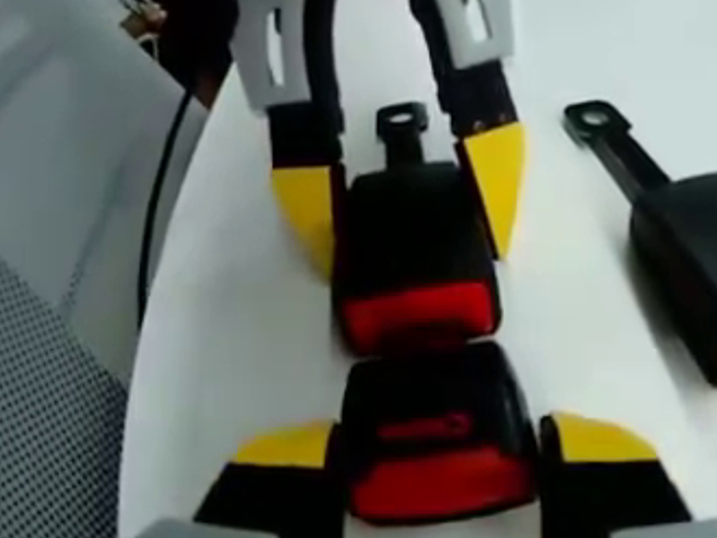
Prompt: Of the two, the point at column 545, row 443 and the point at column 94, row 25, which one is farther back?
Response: point at column 94, row 25

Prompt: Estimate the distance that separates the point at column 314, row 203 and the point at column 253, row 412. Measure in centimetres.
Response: 7.7

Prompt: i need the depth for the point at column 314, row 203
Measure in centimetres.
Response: 15.8

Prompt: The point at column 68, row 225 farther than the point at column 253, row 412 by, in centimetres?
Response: 6.0

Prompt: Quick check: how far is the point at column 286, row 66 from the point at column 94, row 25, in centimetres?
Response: 22.8

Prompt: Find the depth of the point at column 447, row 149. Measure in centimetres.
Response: 21.6

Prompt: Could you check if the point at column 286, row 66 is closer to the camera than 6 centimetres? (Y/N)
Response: N

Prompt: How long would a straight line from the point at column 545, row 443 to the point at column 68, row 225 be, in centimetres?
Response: 24.3

